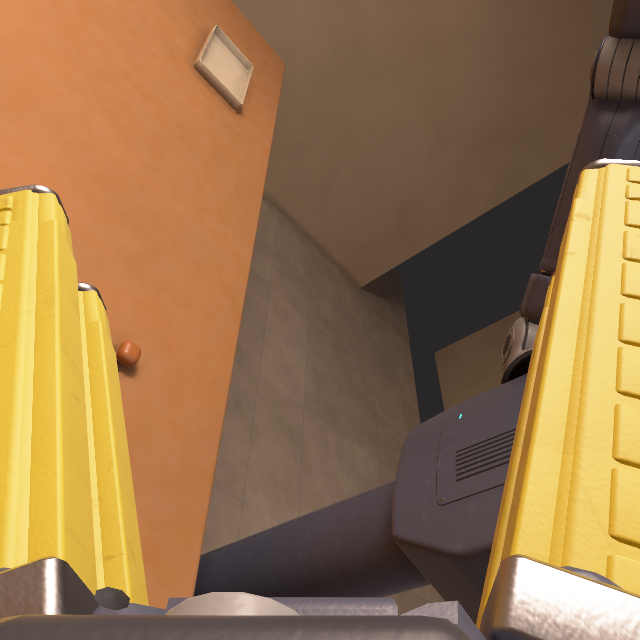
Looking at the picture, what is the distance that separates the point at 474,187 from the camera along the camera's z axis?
126.95 inches

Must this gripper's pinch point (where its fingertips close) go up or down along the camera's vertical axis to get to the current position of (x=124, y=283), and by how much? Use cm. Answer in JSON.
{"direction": "up", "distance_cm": 4.0}

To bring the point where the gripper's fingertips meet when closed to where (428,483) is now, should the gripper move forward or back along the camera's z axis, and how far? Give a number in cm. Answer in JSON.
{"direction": "forward", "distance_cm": 55.2}

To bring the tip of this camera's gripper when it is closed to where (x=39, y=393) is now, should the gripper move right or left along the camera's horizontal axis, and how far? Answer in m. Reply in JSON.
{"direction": "left", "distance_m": 0.041}

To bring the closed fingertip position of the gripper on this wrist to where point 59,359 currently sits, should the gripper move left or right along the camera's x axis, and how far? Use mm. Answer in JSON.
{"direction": "left", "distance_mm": 41}

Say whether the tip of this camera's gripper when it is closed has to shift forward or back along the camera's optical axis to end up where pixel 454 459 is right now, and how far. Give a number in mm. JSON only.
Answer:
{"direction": "forward", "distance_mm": 554}

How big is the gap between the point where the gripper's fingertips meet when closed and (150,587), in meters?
0.684

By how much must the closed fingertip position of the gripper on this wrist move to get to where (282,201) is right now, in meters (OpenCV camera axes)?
(-0.224, -0.692, 3.169)

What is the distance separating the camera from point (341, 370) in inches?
119.63

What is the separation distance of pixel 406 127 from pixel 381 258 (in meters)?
0.893

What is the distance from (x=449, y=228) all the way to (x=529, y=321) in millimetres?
2669

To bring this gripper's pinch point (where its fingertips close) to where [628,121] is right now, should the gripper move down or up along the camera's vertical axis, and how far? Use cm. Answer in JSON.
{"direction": "up", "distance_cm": 26.2}

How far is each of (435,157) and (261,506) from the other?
6.891 feet

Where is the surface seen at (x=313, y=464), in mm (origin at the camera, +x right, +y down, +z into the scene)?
(-29, 639, 2438)

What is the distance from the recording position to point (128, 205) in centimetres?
100.1

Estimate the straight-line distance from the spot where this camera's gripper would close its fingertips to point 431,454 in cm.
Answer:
64.7

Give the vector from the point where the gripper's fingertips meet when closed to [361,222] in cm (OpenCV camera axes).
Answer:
(25.7, -58.3, 326.3)

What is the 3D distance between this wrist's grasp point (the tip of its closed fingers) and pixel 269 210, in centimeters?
318.9

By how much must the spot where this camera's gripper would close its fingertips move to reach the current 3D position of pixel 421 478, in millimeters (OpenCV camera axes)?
(132, 225, 568)

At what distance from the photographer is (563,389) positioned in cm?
7.7
